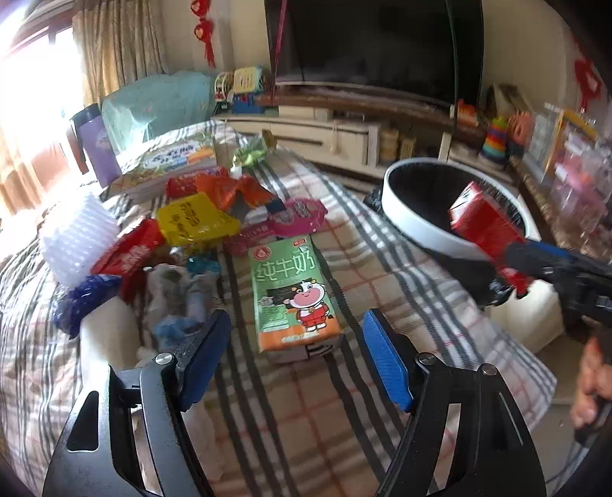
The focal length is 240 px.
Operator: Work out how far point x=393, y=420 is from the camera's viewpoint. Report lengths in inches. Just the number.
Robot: 4.3
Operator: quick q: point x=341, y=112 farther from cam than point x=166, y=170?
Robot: yes
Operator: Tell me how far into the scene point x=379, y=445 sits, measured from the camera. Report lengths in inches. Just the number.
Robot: 3.9
